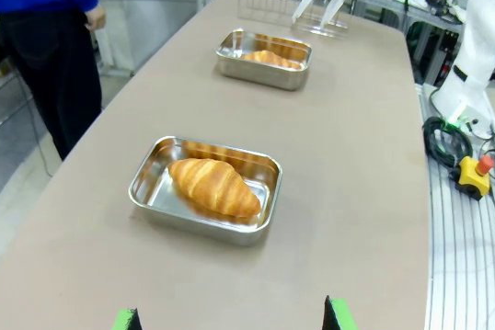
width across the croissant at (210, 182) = 68 millimeters
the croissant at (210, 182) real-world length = 136 millimeters
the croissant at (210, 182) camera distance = 436 millimeters
